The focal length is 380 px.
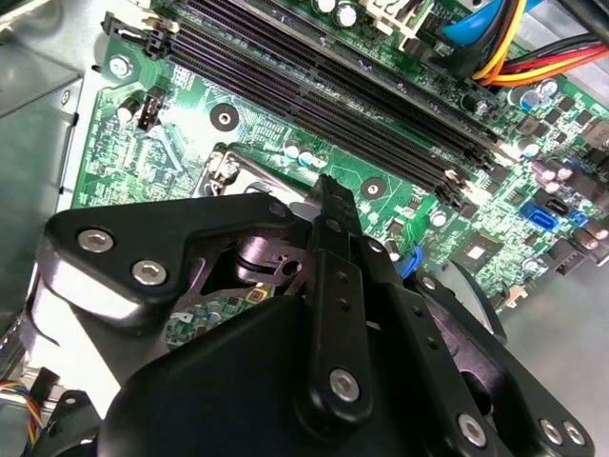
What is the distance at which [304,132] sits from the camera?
16.4cm

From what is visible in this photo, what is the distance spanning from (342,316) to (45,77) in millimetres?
141

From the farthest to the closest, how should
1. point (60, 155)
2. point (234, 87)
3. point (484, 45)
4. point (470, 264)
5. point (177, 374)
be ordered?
point (470, 264) > point (60, 155) > point (234, 87) > point (484, 45) > point (177, 374)

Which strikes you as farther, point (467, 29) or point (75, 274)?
point (467, 29)

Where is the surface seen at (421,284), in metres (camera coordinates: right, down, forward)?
(0.037, 0.019, 0.119)

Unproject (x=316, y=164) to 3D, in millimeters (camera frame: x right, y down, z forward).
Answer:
(6, -28, 172)

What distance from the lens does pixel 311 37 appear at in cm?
11.6

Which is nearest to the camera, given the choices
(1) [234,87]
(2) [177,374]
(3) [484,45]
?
(2) [177,374]

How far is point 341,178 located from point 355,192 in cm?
1.1

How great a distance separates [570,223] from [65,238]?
0.221 metres

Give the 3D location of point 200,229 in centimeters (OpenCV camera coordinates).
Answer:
(-2.4, 0.1, 8.9)

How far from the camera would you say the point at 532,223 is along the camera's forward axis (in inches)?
7.31

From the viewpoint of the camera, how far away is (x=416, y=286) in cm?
12.0

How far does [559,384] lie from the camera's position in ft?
0.667

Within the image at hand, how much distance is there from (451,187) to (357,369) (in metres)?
0.123

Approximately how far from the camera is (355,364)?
0.230ft

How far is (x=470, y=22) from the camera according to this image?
0.377 feet

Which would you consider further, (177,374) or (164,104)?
(164,104)

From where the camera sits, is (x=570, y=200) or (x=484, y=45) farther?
(x=570, y=200)

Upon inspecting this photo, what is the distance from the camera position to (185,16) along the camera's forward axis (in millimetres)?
135

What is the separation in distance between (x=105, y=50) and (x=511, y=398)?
0.182 m

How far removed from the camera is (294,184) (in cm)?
17.6

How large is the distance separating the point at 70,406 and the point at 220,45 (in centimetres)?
16.7
